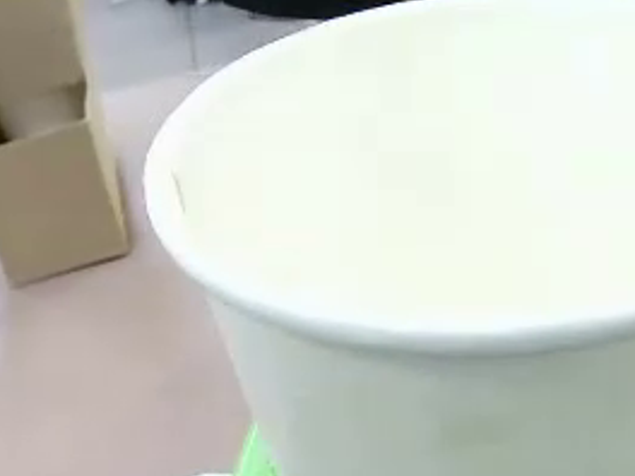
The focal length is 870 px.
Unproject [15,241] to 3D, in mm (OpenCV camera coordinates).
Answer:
(-191, 4, 532)

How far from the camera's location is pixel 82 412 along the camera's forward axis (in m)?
0.425

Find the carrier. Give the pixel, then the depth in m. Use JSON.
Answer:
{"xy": [22, 90], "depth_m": 0.583}

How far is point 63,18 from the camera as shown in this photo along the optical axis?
0.564m

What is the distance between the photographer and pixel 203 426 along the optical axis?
40.3 centimetres

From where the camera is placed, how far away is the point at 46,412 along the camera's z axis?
42.9cm

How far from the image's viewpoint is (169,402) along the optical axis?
421 millimetres

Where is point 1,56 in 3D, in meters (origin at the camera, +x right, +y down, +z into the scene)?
(-0.219, -0.118, 0.566)

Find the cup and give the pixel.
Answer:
(518,272)

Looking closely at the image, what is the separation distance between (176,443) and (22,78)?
305 mm

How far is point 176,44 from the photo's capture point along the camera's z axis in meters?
4.022

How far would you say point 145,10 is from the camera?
4.719 metres

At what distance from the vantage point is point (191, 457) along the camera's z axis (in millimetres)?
386
